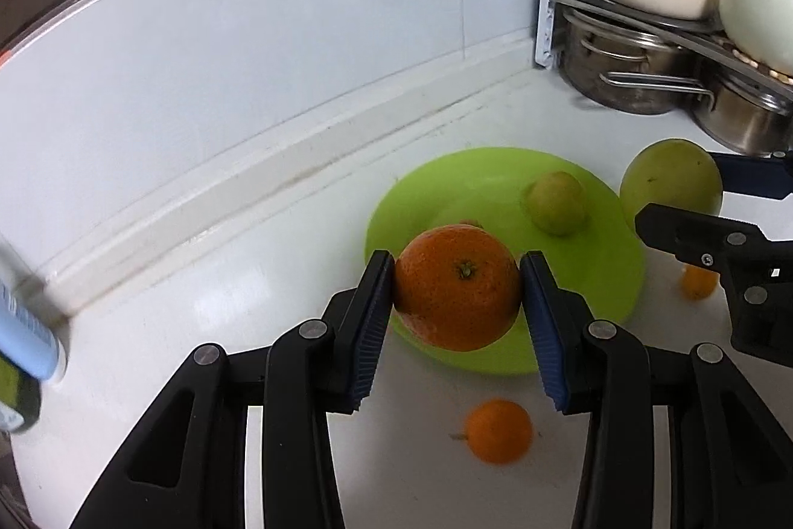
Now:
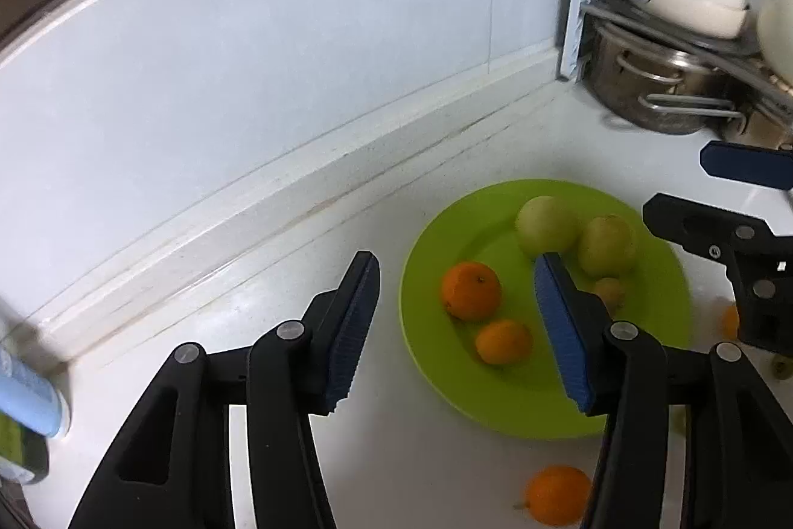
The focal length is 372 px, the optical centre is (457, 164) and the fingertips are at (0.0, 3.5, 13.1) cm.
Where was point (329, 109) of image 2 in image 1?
[314, 87]
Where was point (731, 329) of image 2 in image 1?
[691, 290]
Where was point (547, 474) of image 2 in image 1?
[483, 401]
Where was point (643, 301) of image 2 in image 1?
[593, 253]
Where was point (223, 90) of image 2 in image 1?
[221, 68]
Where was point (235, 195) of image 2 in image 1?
[230, 160]
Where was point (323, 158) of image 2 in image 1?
[309, 130]
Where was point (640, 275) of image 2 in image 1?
[592, 228]
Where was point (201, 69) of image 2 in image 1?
[203, 51]
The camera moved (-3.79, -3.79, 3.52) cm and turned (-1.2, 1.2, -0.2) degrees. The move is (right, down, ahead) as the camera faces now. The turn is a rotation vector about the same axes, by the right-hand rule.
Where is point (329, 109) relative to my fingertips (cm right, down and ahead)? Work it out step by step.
Same point in image 1: (314, 87)
Lens distortion: too large to triangulate
Estimated depth ≈ 31.1 cm
Right of the camera ≈ -11.3 cm
Down from the camera ≈ -4.8 cm
From the fingertips = (right, down, depth) - fingertips = (-11.3, -4.8, 31.1) - (0.0, 3.5, 13.1) = (-11.3, -8.3, 18.0) cm
Between the fingers? no
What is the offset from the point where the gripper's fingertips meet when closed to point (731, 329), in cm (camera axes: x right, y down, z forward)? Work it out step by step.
Same point in image 1: (691, 290)
Lens distortion: too large to triangulate
Estimated depth ≈ 21.3 cm
Right of the camera ≈ 21.8 cm
Down from the camera ≈ 13.1 cm
From the fingertips = (right, down, depth) - fingertips = (21.8, 13.1, 21.3) - (0.0, 3.5, 13.1) = (21.8, 9.6, 8.2) cm
Between the fingers? no
